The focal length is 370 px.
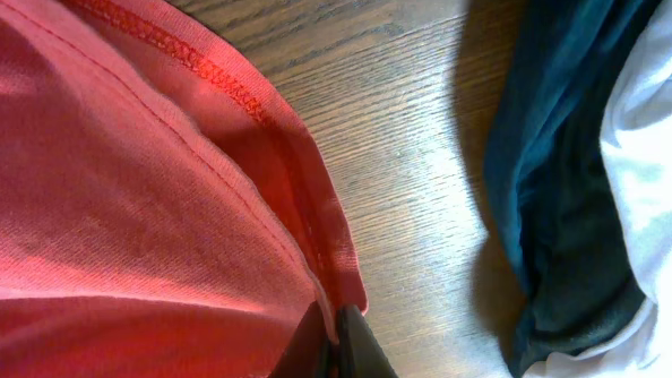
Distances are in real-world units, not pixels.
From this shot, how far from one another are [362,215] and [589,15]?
0.11 meters

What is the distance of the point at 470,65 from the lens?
0.451ft

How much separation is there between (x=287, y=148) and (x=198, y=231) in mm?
48

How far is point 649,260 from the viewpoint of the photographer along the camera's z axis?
0.422ft

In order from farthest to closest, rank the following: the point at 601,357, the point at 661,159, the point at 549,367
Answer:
1. the point at 549,367
2. the point at 601,357
3. the point at 661,159

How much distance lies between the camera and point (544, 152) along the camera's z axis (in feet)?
0.47

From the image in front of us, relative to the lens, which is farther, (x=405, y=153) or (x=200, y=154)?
(x=405, y=153)

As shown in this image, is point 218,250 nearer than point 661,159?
No

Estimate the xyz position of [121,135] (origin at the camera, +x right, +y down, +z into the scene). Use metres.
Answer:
(-0.077, -0.019, 0.130)

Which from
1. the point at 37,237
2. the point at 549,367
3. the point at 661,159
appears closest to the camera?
the point at 661,159

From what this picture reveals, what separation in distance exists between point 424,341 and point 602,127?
17.0 cm

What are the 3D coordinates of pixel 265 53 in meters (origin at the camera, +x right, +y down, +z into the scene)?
(-0.025, -0.047, 0.127)

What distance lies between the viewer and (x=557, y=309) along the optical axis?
17.3cm

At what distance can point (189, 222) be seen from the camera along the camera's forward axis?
0.465ft

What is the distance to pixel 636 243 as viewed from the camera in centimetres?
13.0

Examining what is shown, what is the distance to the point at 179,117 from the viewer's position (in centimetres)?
12.8

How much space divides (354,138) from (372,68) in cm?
2.9

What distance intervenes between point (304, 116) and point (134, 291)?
99mm

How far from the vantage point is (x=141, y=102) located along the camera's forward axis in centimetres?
12.5

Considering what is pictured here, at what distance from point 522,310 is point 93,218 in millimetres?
238

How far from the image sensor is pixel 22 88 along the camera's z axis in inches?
4.75

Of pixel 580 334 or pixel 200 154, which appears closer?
pixel 200 154

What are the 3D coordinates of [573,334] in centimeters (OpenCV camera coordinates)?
(11.0, 6.7, 17.0)
